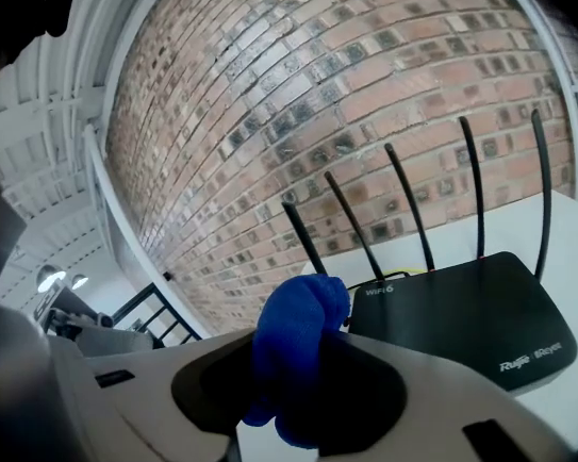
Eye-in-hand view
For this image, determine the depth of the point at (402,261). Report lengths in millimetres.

roughly 299 millimetres

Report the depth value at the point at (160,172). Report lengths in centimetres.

roughly 71.2 centimetres

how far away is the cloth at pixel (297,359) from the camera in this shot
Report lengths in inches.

roughly 2.9 inches

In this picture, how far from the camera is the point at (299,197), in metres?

roughly 0.464 metres

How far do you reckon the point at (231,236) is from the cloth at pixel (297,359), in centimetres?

roughly 64.3 centimetres

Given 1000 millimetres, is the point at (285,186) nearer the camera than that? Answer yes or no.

yes

